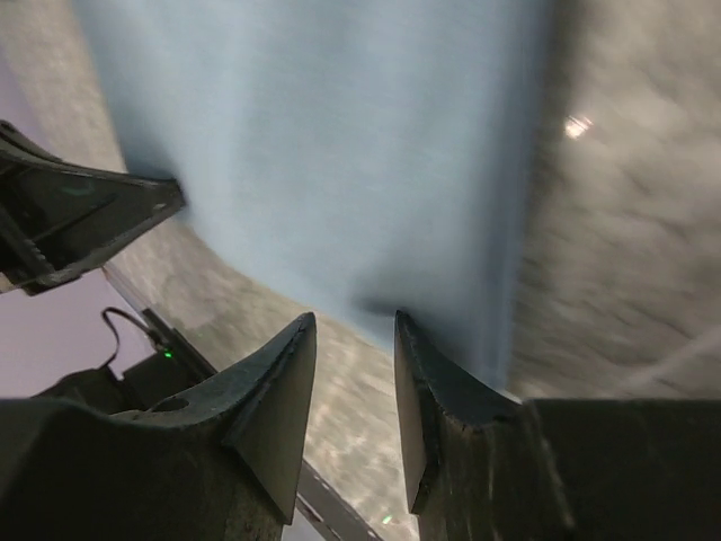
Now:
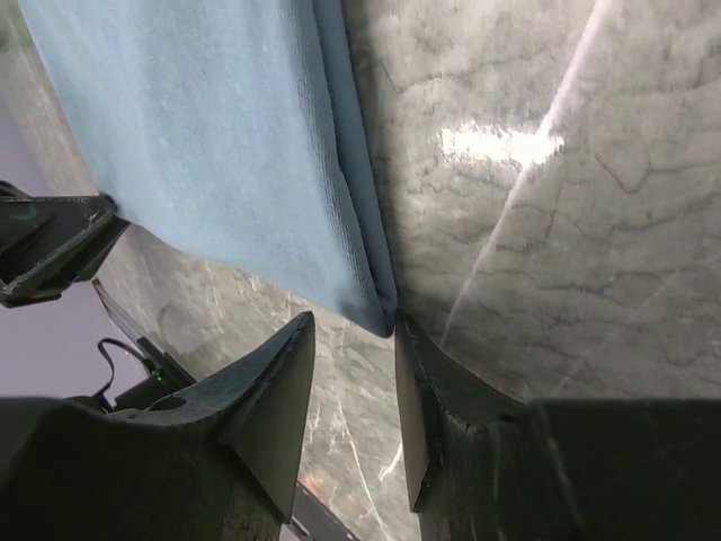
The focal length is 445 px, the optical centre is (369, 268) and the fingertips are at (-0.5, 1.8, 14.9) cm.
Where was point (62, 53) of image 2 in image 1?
[113, 41]
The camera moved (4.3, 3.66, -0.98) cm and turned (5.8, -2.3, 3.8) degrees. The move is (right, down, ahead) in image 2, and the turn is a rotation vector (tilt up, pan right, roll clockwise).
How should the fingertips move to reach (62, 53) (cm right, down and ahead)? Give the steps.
Same point in image 1: (113, 41)
Lens distortion: small
Corrected for the turn = (113, 41) rotated by (-5.8, 2.3, -3.8) degrees = (134, 115)
Shift in x = 134 − 62 = 72 px
Pixels from centre = 134 − 369 = -235 px
Depth = (focal length × move right − pixels from centre × move ahead) ÷ shift = (445 × 4.3 − (-235) × (-0.98)) ÷ 72 = (1913.5 − 230.3) ÷ 72 = 1683.2 ÷ 72 = 23.4 cm
Right of the camera ≈ -16.4 cm
Down from the camera ≈ -11.4 cm
From the fingertips = (right, down, depth) − fingertips = (-16.4, -11.4, 23.4) − (-0.5, 1.8, 14.9) = (-15.9, -13.2, 8.5) cm
If I closed now, would that point be between the fingertips? no
